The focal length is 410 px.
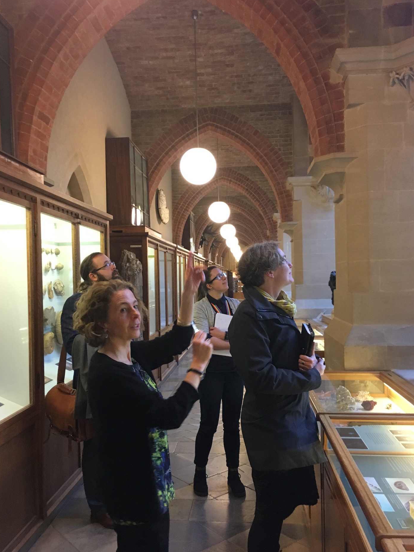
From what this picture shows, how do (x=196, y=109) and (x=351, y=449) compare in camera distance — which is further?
(x=196, y=109)

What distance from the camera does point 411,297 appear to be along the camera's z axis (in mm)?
3366

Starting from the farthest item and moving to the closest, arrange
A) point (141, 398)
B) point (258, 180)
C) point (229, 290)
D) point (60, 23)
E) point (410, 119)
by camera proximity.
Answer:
point (229, 290) > point (258, 180) > point (60, 23) > point (410, 119) > point (141, 398)

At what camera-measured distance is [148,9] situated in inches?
260

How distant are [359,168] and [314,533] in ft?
8.92

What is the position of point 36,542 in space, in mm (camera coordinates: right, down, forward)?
(-1004, 1562, 2390)

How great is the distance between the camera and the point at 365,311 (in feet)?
11.2

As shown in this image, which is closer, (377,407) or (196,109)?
(377,407)

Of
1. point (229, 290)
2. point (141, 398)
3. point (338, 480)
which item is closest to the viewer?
point (141, 398)

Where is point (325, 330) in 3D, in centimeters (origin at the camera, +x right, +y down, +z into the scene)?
(118, 55, 405)

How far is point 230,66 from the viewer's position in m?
8.14

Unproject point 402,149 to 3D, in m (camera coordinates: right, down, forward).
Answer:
(1.61, -1.04, 3.36)

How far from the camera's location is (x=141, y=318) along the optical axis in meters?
1.49

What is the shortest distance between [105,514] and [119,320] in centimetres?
182

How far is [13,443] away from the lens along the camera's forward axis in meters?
2.29

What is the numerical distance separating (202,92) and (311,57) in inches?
203

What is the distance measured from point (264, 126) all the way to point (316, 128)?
235 inches

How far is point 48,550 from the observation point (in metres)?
2.31

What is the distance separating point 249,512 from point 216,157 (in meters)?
12.3

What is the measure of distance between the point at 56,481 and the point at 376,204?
3215mm

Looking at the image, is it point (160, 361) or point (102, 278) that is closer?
point (160, 361)

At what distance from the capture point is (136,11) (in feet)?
21.8

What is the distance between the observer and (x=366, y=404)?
218 centimetres
